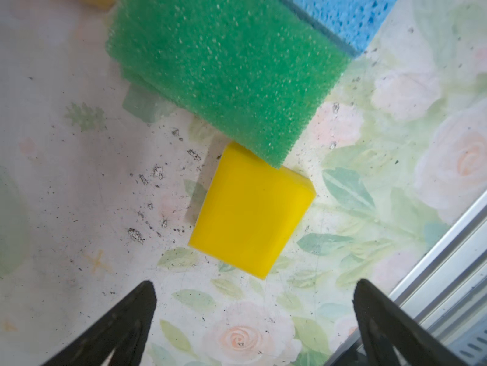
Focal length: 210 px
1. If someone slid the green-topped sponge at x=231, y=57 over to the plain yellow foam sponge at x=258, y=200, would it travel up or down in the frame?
down
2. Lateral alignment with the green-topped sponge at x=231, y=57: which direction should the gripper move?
left
